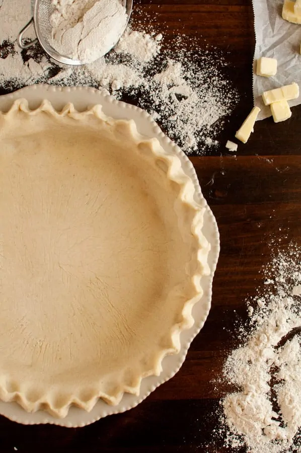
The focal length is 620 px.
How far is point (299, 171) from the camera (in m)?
0.575
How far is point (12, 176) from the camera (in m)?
0.529
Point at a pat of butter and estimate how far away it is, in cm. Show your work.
Location: (247, 126)
Edges: (240, 141), (257, 107)
Size in pixels = sqrt((257 - 240)**2 + (141 - 107)**2) = 38 px
Real size ~ 3.4 cm
Depth = focal length * real size / size in pixels = 620 * 3.4 / 38 = 55.5 cm
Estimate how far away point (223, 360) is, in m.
0.570
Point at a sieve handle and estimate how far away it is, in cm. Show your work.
Location: (21, 38)
Edges: (23, 48), (31, 17)
Size in pixels = sqrt((31 - 23)**2 + (48 - 17)**2) = 32 px
Real size ~ 2.8 cm
Depth = focal length * real size / size in pixels = 620 * 2.8 / 32 = 54.2 cm
